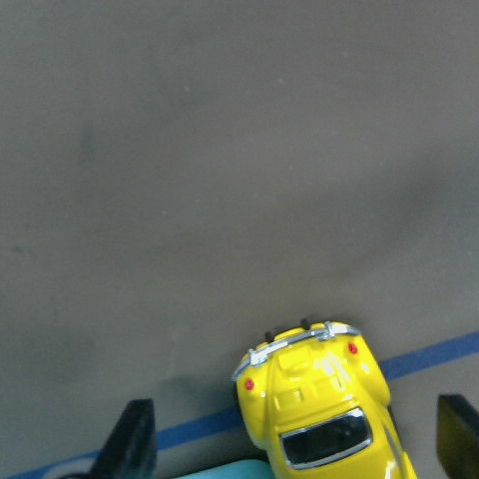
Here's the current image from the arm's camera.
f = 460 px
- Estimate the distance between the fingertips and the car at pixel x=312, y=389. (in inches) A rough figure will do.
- 1in
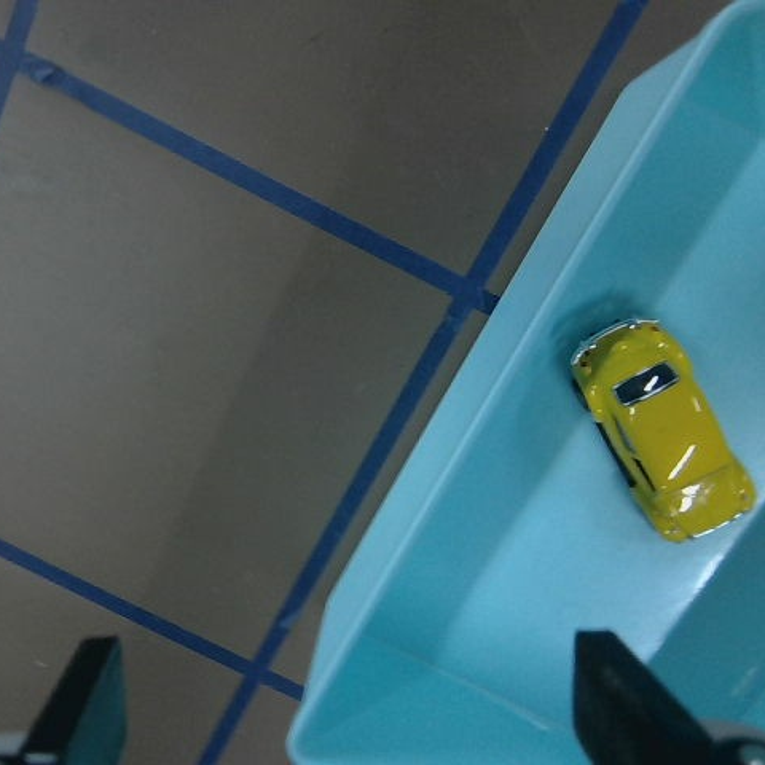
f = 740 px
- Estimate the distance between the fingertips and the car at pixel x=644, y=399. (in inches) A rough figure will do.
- 8in
